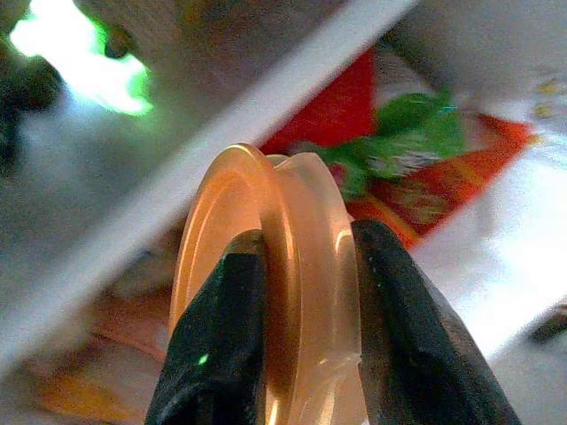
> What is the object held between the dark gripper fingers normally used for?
Covering a container
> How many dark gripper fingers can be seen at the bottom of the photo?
There are two dark gripper fingers.
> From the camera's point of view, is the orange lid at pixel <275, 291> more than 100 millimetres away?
No
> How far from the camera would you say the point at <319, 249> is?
84 millimetres
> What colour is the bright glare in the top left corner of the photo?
Pale green and white
